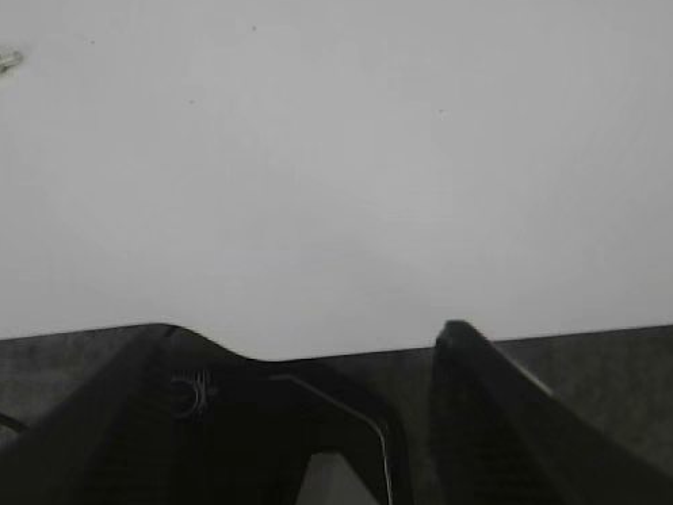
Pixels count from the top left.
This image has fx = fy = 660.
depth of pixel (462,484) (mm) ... 106
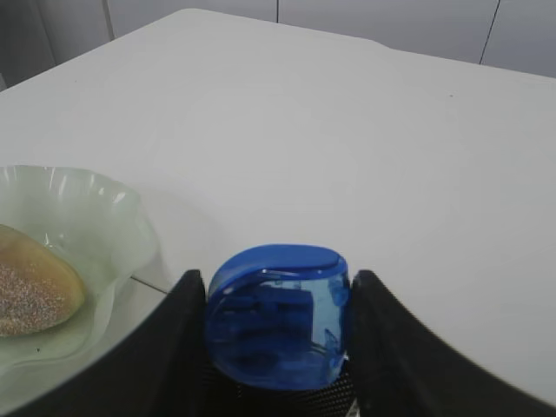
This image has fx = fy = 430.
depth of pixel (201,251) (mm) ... 374
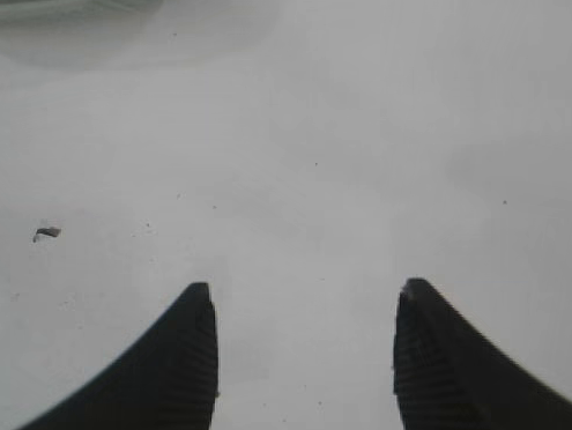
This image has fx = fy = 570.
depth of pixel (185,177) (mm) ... 289
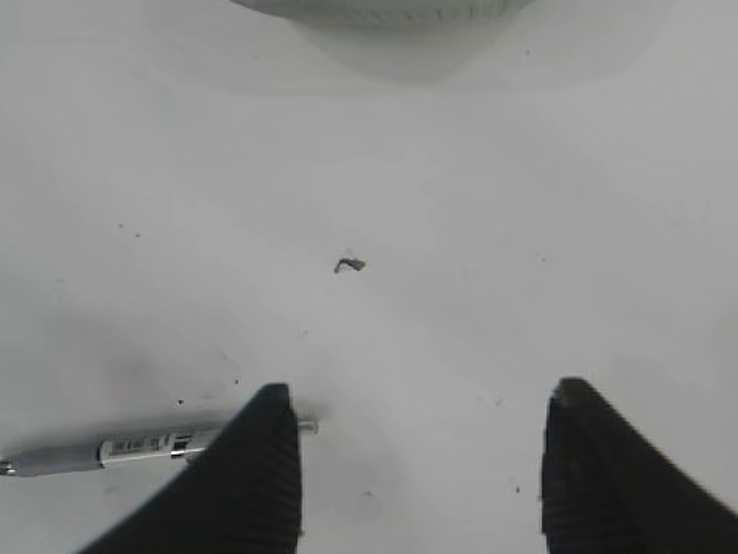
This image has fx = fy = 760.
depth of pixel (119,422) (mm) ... 356
